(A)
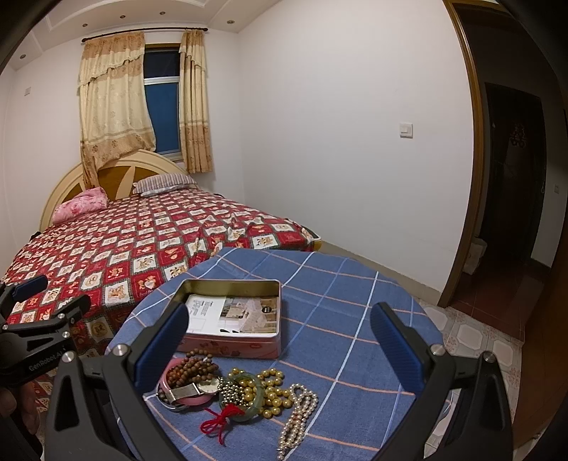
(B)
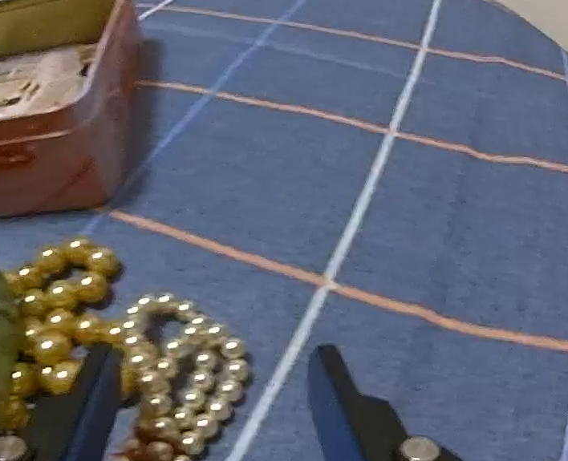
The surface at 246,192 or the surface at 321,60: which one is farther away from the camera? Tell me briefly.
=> Probably the surface at 321,60.
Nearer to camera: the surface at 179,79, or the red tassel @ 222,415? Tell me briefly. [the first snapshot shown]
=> I'd say the red tassel @ 222,415.
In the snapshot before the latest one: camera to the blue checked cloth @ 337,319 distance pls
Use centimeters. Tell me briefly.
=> The camera is 36.6 cm from the blue checked cloth @ 337,319.
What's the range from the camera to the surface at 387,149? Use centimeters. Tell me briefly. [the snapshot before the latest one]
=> It's roughly 118.2 cm from the lens.
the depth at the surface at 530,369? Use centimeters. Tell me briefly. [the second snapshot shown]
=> Its depth is about 14.1 cm.
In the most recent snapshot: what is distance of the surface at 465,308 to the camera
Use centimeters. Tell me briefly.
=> Close to 15.9 cm.
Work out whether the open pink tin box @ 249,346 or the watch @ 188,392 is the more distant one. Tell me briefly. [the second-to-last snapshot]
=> Probably the open pink tin box.
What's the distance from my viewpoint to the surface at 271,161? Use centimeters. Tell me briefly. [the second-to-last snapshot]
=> Somewhere near 217.5 cm.
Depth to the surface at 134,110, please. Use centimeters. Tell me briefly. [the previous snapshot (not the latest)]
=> Its depth is about 161.6 cm.
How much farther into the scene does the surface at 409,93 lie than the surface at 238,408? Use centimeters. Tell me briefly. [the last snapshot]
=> Roughly 10.5 cm.
